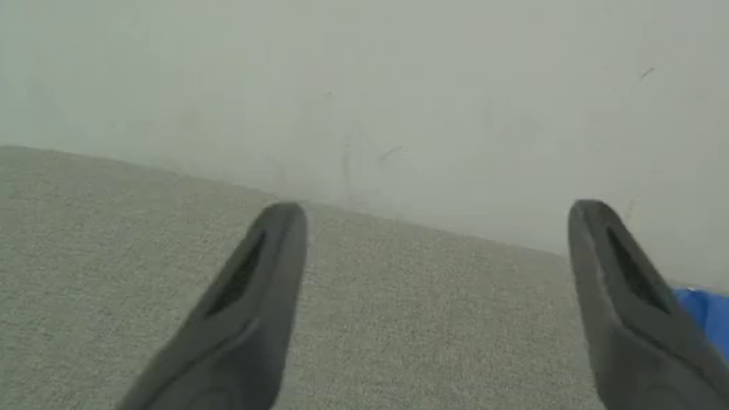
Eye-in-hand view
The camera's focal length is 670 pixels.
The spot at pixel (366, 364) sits 334 mm from the camera.
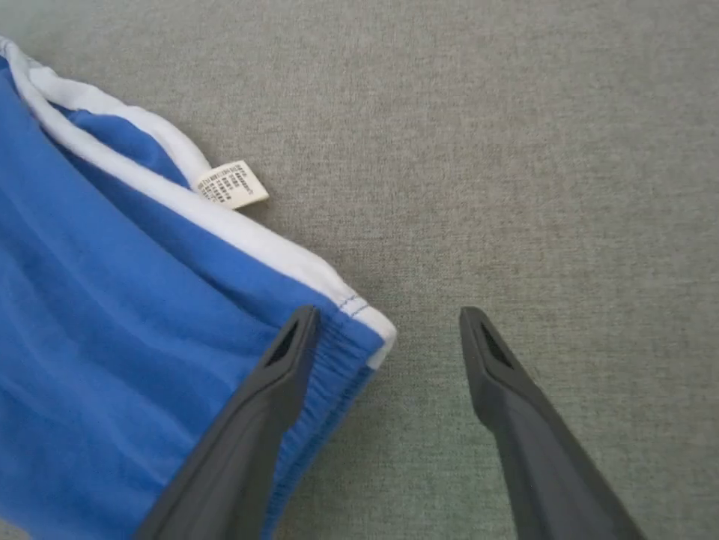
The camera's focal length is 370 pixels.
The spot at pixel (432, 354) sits 137 mm from the camera.
